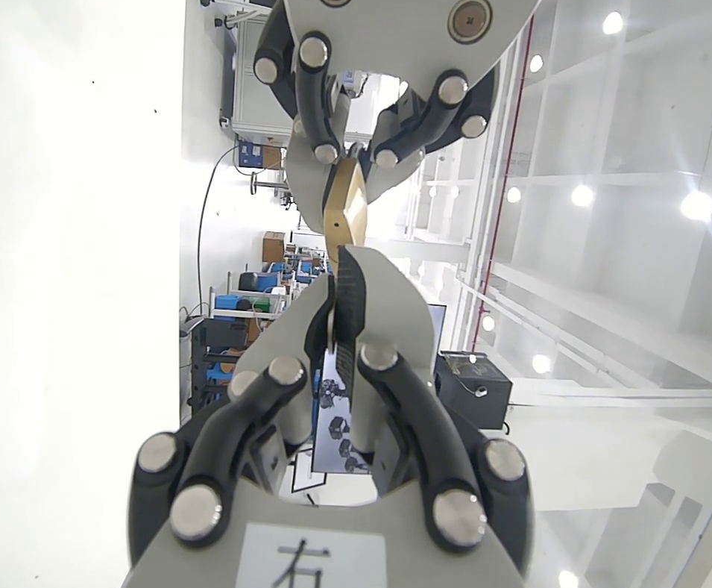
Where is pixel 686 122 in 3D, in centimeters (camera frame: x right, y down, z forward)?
(399.7, -205.5, 422.8)

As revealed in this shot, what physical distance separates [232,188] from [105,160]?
143.91 inches

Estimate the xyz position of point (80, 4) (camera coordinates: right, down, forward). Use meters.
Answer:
(-0.213, -0.226, 0.224)

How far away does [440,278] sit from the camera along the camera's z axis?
8260 millimetres

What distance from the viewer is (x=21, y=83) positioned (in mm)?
189

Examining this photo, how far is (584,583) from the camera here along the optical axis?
17.793ft

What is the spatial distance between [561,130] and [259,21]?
5.181 metres

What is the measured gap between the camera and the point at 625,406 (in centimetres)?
408.1

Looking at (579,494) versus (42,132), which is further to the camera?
(579,494)

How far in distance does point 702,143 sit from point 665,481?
13.033 feet

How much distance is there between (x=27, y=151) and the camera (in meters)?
0.205

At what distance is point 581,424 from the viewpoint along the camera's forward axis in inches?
161.14

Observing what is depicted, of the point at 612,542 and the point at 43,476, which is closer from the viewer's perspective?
the point at 43,476

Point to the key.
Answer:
(327,333)

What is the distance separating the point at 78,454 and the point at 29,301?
173 millimetres

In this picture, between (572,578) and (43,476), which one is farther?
(572,578)

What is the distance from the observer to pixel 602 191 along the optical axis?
5294 millimetres

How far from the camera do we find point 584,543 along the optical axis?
5.428m
